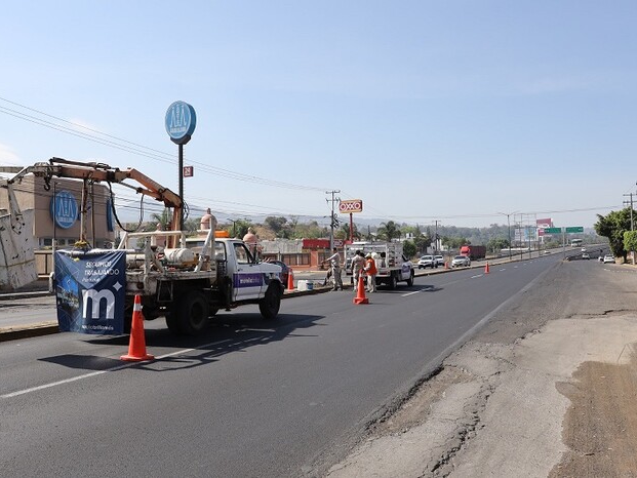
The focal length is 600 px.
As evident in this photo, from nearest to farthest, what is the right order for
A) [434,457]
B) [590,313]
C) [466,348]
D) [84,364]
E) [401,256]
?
[434,457] → [84,364] → [466,348] → [590,313] → [401,256]

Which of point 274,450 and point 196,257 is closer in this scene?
point 274,450

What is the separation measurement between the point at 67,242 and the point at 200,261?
3599 cm

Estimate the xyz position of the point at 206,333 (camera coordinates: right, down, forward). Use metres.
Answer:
(-2.32, 1.97, 12.39)

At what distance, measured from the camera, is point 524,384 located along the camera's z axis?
26.6ft

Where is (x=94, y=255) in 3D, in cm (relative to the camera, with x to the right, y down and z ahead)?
(-400, 30, 1064)

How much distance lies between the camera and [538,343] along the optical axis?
38.2ft

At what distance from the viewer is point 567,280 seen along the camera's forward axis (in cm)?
3438

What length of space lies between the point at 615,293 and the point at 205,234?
57.0ft

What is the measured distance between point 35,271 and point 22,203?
34.1m

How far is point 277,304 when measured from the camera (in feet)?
50.3

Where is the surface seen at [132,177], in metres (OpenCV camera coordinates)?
(-4.14, -1.36, 13.26)

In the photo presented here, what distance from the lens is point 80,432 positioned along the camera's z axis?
5.75 meters

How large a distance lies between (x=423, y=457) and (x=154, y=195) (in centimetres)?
1089

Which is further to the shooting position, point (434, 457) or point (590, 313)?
point (590, 313)

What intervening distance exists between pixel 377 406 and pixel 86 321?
19.5ft

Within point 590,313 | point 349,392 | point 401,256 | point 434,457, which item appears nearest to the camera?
point 434,457

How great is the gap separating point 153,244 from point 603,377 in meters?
9.81

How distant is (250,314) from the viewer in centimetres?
1656

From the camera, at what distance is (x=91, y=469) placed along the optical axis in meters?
4.80

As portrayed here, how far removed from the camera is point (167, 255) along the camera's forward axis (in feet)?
40.5

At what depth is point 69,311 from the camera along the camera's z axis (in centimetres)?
1064

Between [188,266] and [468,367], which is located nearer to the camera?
[468,367]
